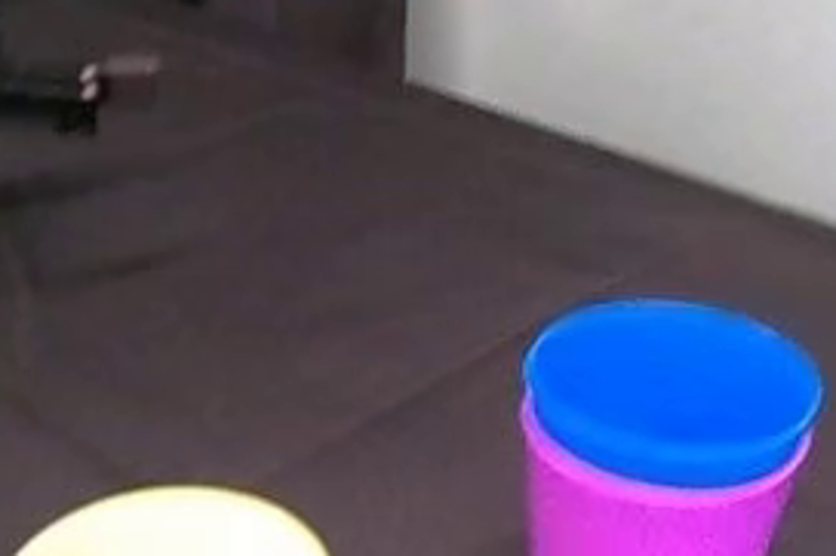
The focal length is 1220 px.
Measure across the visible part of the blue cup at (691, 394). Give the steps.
Real size ≈ 6.4 cm
Edges: (525, 383), (823, 403)
Size in pixels = sqrt((823 - 525)^2 + (403 - 383)^2) = 299 px
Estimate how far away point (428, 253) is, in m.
0.531
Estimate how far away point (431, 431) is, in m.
0.414
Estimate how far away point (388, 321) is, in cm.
48.0
